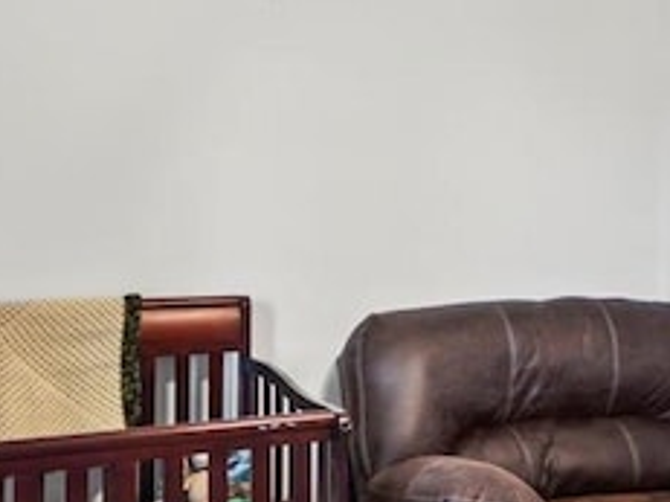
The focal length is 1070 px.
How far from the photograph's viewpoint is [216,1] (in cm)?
303

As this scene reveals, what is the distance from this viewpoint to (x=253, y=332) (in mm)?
3061

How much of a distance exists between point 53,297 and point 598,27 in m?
1.96

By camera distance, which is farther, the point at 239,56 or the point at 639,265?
the point at 639,265

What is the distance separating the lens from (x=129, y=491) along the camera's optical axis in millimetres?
2085

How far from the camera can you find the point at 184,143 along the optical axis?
9.82 ft

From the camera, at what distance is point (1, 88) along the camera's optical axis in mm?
2802

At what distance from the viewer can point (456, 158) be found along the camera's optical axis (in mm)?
3332

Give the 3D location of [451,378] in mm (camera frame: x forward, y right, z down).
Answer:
(2880, 316, 342)

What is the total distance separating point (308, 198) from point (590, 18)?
120 cm

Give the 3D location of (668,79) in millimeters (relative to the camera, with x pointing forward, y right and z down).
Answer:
(3604, 1156, -593)

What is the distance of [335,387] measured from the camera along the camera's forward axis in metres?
3.18

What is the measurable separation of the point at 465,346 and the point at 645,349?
59 centimetres

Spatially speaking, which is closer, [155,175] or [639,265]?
[155,175]

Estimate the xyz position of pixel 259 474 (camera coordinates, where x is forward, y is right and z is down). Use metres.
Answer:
(2.20, -0.15, 0.45)

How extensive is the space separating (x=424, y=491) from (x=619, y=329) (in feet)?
3.40

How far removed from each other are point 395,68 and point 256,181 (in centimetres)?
57

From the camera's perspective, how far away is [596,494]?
291 cm

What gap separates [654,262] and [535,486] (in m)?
1.10

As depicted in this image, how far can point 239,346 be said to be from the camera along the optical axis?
2957 mm
